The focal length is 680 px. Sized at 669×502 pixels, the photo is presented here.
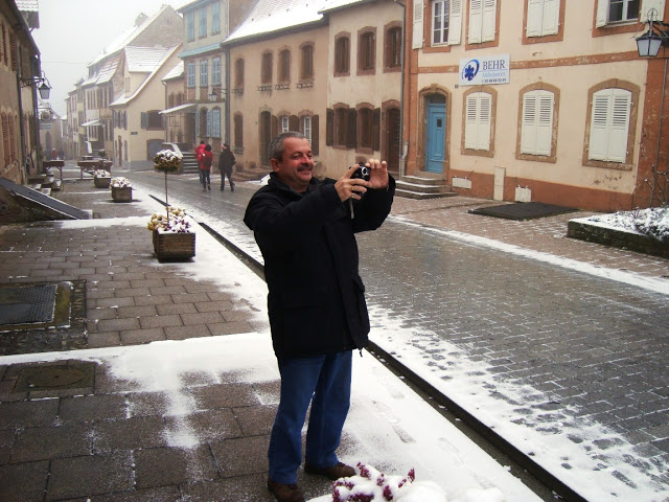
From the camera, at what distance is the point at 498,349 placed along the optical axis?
6.32 m

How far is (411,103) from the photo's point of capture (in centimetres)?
2191

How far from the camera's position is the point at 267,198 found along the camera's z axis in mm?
3355

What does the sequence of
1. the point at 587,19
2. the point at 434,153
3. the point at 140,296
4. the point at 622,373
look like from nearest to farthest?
the point at 622,373
the point at 140,296
the point at 587,19
the point at 434,153

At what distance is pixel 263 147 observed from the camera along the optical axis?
110ft

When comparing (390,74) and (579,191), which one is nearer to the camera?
(579,191)

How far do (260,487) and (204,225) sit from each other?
11.4 metres

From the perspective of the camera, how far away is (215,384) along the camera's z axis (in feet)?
17.3

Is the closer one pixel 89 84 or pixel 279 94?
pixel 279 94

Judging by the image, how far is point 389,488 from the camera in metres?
2.65

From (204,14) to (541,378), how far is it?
37825mm

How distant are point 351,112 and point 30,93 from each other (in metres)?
15.5

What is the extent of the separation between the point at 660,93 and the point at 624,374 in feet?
33.9

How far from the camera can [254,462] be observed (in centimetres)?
402

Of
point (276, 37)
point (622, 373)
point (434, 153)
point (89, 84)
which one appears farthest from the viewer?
point (89, 84)

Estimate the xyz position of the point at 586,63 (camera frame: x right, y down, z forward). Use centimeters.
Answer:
(584, -434, 1574)

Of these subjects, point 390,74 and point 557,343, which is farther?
point 390,74

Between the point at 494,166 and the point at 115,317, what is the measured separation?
541 inches

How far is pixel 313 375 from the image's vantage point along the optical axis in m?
3.48

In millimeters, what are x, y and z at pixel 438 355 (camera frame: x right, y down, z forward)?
(940, 940, 6148)

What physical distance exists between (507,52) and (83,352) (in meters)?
15.2

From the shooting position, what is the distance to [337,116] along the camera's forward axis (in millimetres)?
26625

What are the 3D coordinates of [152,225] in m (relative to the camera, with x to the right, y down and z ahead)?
(-2.78, -0.39, 10.38)
